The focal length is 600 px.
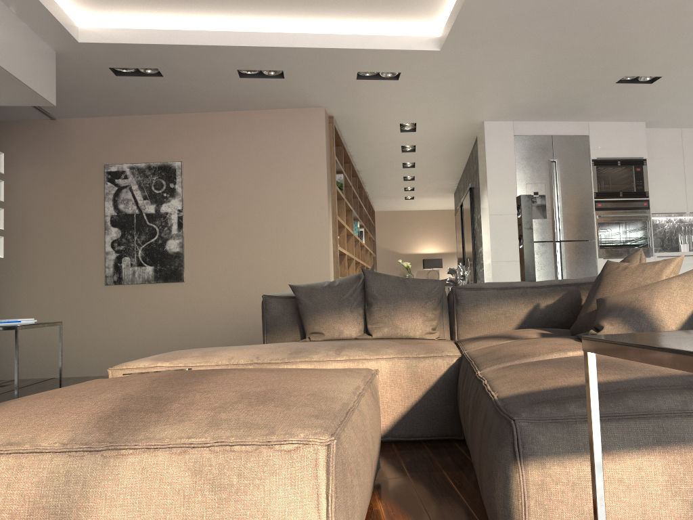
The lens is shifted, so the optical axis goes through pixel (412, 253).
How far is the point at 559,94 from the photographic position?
571cm

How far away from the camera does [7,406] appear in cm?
141

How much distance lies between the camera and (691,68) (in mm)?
5160

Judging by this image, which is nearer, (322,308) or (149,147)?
(322,308)

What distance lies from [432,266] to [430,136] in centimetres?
595

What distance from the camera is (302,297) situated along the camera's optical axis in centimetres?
317

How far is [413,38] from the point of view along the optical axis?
4539 millimetres

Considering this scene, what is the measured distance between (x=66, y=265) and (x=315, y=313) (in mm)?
3833

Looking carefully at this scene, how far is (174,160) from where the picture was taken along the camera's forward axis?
19.0ft

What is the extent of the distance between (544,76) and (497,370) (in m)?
3.99

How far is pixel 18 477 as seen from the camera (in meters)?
1.13

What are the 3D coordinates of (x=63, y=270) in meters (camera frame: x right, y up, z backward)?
(-3.35, -0.16, -5.72)

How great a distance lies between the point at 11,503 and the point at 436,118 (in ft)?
18.5

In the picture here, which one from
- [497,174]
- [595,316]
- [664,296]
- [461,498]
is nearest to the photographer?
[461,498]

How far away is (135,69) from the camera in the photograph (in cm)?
476

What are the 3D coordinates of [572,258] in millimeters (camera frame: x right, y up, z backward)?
(1767, -46, -6538)

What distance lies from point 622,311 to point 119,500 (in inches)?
62.7

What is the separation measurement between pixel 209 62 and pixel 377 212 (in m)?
8.45

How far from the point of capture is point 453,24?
163 inches

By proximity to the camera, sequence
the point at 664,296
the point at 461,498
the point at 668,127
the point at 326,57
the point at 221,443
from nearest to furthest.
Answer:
the point at 221,443 < the point at 461,498 < the point at 664,296 < the point at 326,57 < the point at 668,127

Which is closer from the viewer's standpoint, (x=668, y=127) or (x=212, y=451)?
(x=212, y=451)

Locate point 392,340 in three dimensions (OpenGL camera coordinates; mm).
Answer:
(-93, -422, -2894)

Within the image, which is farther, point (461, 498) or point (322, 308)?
point (322, 308)
